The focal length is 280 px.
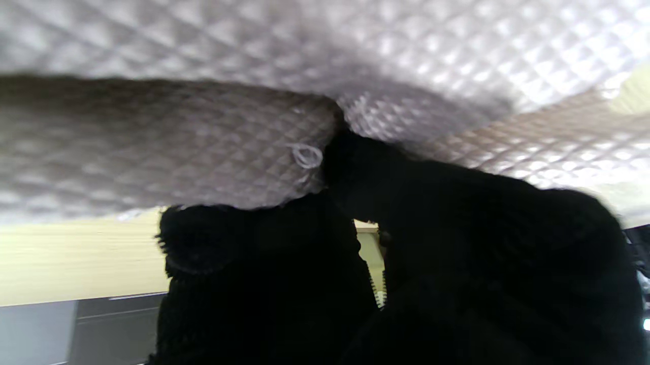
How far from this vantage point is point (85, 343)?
43.1 centimetres

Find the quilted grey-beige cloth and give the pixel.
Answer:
[153, 147]

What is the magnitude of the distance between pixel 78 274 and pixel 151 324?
0.970 ft

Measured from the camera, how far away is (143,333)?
1.538 feet

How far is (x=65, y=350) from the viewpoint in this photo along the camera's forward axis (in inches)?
16.67

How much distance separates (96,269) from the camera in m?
0.242

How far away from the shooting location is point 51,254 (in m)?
0.185

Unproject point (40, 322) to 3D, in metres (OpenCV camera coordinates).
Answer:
(-0.450, 0.223, 0.425)

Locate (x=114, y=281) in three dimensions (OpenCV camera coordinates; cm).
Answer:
(-23.5, 11.1, 30.2)

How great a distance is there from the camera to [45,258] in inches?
7.57

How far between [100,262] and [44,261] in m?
0.034

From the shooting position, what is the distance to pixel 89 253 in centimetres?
19.7

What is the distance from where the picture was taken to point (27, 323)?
1.376 ft
